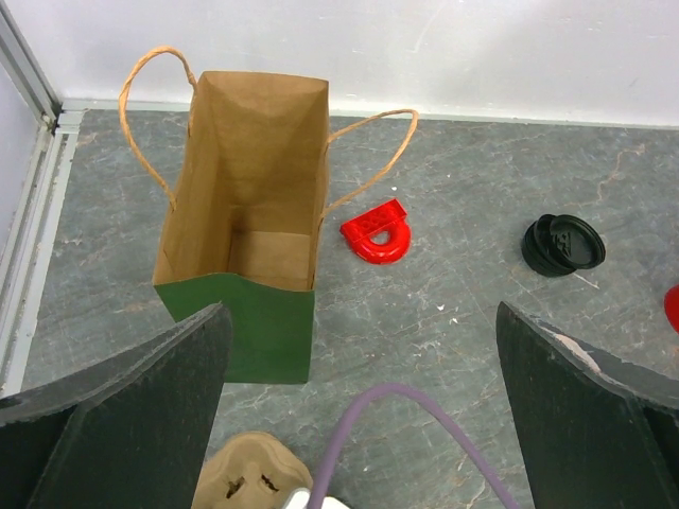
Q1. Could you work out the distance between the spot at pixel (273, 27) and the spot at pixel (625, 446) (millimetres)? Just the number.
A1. 702

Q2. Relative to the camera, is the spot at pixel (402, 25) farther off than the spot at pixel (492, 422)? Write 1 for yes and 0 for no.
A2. 1

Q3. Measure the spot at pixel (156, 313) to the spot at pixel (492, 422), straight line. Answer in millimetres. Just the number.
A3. 436

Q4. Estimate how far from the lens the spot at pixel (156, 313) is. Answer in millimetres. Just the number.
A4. 576

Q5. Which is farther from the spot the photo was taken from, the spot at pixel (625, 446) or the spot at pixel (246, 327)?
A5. spot at pixel (246, 327)

